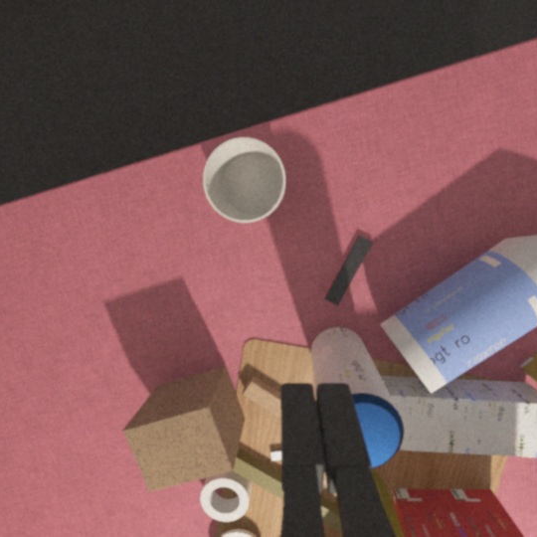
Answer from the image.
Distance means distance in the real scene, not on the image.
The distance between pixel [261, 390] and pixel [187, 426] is 8.3 centimetres.
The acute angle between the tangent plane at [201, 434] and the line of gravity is 90 degrees.
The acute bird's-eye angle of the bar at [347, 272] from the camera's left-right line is 64 degrees.
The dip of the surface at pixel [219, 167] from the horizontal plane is 84 degrees.
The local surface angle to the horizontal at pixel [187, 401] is 90 degrees.
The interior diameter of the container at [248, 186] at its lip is 6.2 centimetres.
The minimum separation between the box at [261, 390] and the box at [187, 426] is 1.0 centimetres.
